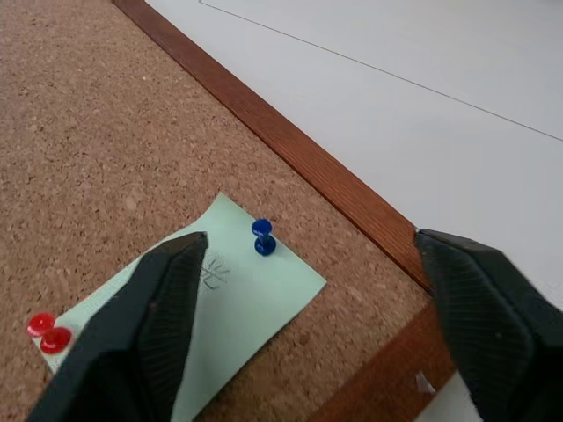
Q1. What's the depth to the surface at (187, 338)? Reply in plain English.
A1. Its depth is about 8.2 cm.

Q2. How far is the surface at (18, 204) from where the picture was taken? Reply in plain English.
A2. About 12.6 cm.

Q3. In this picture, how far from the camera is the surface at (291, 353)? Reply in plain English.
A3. 10.1 cm, roughly.

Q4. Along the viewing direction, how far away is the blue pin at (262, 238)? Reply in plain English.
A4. It's about 11.7 cm away.

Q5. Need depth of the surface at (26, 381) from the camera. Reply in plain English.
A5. Somewhere near 9.2 cm.

